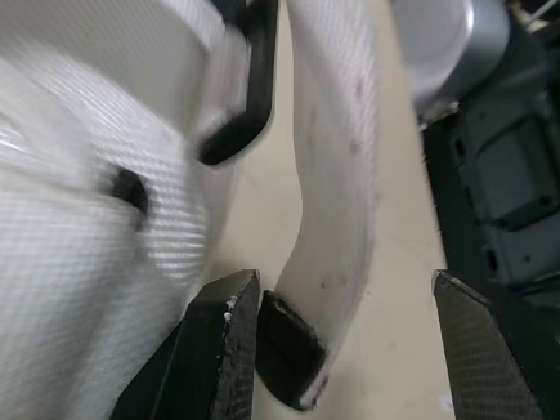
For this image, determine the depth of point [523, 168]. 27.4 centimeters
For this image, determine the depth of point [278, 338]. 8.6 centimeters
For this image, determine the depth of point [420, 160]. 14.4 centimeters
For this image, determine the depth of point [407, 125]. 14.6 centimeters
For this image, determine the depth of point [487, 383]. 7.2 centimeters
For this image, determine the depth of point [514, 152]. 28.1 centimeters
